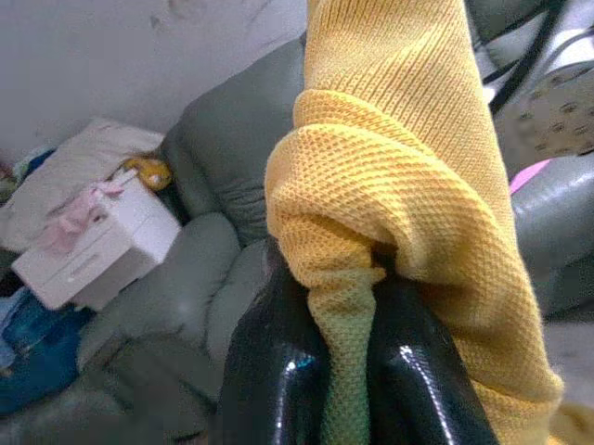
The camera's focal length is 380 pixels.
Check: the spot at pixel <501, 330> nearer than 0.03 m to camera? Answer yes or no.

No.

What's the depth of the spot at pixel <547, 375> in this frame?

0.077 m.

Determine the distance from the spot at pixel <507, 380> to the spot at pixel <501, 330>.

0.014 m.

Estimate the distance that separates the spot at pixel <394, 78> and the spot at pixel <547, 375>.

0.069 m.

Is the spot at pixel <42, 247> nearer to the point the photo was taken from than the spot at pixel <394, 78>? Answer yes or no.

No.

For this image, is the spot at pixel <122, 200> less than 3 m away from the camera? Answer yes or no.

Yes.

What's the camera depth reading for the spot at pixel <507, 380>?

0.077 m.

